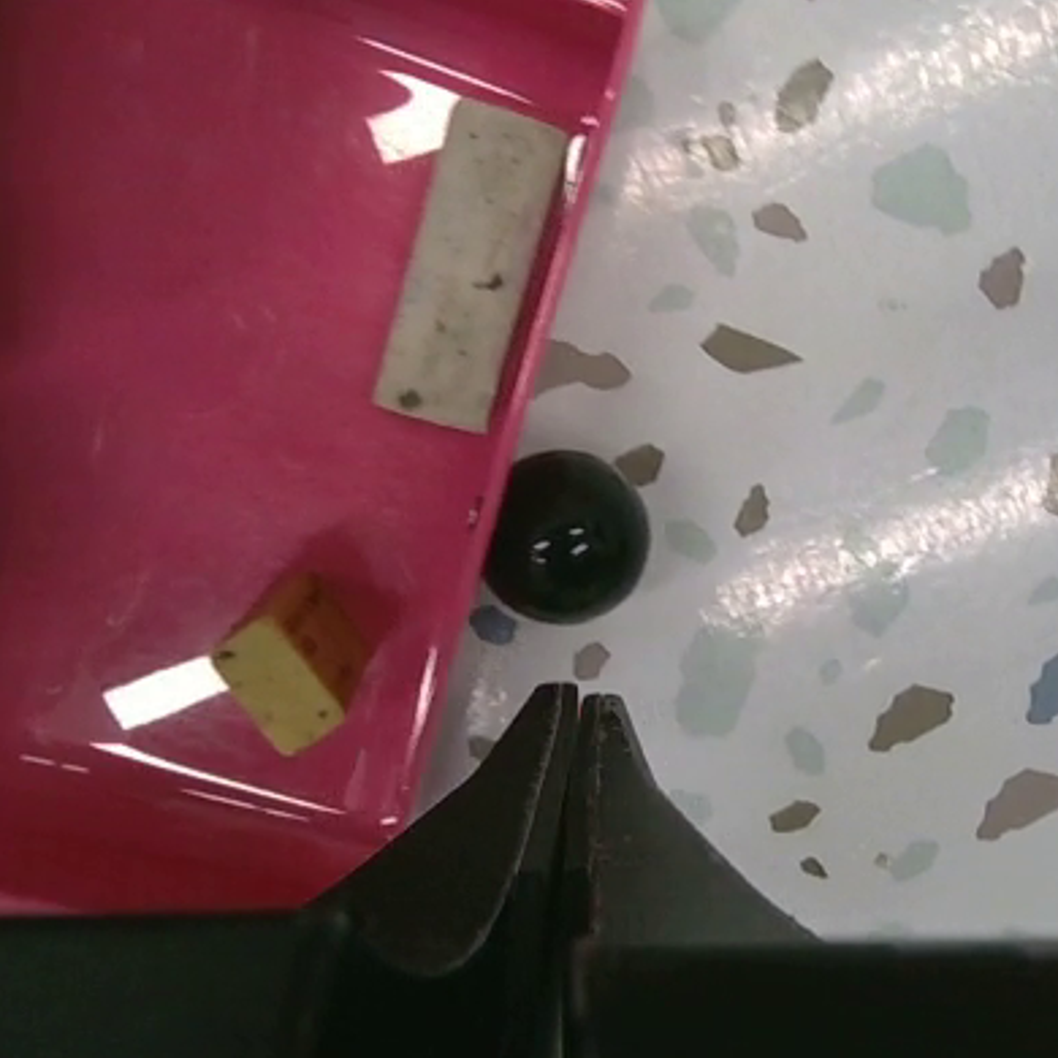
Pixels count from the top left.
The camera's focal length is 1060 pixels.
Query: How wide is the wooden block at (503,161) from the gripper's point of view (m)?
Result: ~0.021 m
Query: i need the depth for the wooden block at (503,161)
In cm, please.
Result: ~19.2 cm
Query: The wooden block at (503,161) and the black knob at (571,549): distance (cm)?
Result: ~7.4 cm
